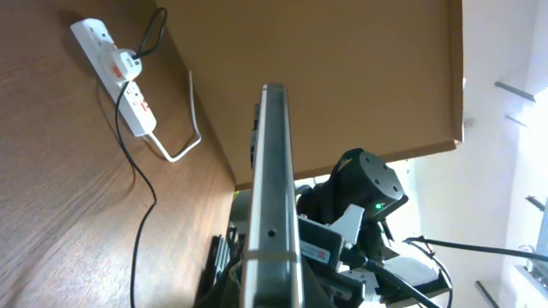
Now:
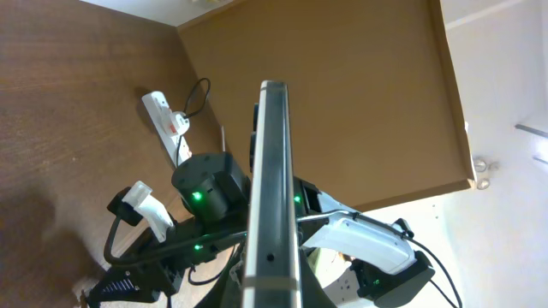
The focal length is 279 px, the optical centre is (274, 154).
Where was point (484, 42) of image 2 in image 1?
out of view
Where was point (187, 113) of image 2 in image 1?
[138, 52]
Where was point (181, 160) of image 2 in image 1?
[134, 113]
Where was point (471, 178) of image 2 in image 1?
[458, 139]
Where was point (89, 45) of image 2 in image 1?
out of view
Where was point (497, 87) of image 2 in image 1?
[486, 42]
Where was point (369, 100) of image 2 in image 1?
[361, 47]
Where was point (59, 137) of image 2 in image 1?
out of view
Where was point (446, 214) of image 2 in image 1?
[417, 169]
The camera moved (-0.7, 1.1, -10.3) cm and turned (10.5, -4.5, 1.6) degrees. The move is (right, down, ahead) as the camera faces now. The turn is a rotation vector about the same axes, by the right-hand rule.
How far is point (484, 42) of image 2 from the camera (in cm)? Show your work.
In image 1: out of view, so can't triangulate
Estimated depth ≈ 237.4 cm
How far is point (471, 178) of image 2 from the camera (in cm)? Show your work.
In image 1: (458, 139)
Lens distortion: small
Without the rotation = (458, 139) rotated by (-10.5, 4.5, -1.6) degrees = (493, 185)
Parallax in x = 493 - 471 = 22 px
Pixels from centre = 493 - 274 = 219 px
Depth = (focal length · move right - pixels from centre · move ahead) / parallax = (279 · (-0.7) - 219 · (-10.3)) / 22 = (-195.3 - (-2255.7)) / 22 = 2060.4 / 22 = 93.7 cm
